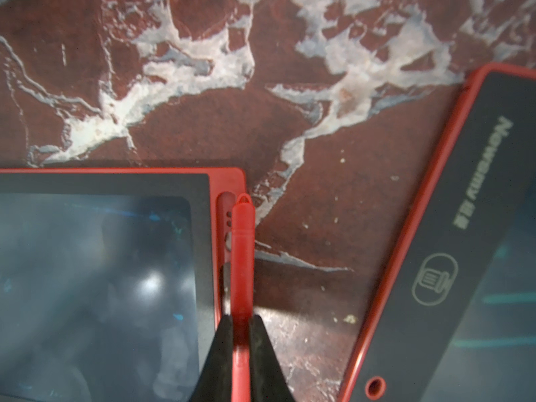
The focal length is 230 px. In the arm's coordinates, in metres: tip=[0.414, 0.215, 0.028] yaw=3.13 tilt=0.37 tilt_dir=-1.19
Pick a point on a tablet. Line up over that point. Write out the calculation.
Tablet: pixel (463, 335)
Where the gripper would land: (241, 326)
Gap right in the image ~ 0.088 m
Gap up in the image ~ 0.002 m
Image right, in the arm's axes = (cos(yaw), sin(yaw)) = (cos(3.13), sin(3.13)) = (-1.000, 0.012)
Image up, in the arm's axes = (-sin(yaw), cos(yaw)) = (-0.012, -1.000)
Move = gap right * image right + gap up * image up = 0.088 * (-1.000, 0.012) + 0.002 * (-0.012, -1.000) = (-0.088, -0.001) m
New position = tip + move = (0.414, 0.215) + (-0.088, -0.001) = (0.326, 0.214) m
Distance to move = sqrt((-0.088)**2 + (-0.001)**2) = 0.088 m
Already lined up (within 0.02 m)? 0.088 >= 0.02, so no
